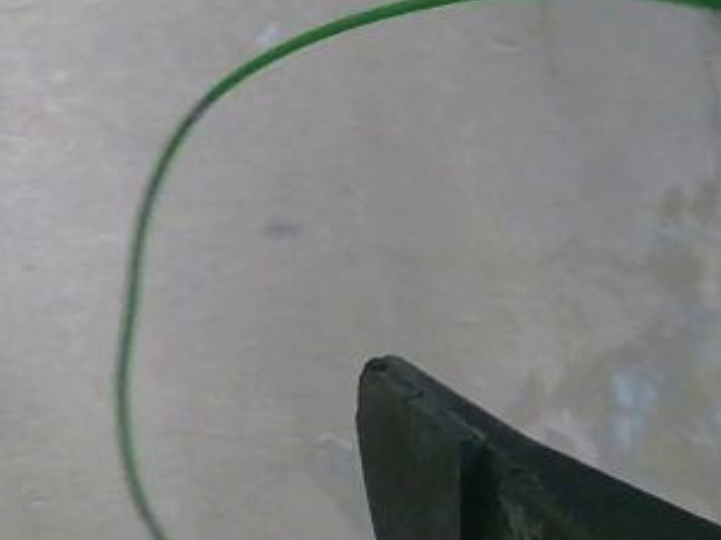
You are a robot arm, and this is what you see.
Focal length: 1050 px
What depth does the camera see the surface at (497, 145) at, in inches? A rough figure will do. roughly 12 in
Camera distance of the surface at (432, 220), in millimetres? roughly 289 mm
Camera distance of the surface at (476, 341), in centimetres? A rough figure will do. roughly 29 cm
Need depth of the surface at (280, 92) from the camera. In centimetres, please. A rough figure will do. roughly 28 cm
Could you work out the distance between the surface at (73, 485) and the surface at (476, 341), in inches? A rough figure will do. roughly 4 in
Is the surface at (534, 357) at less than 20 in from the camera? yes
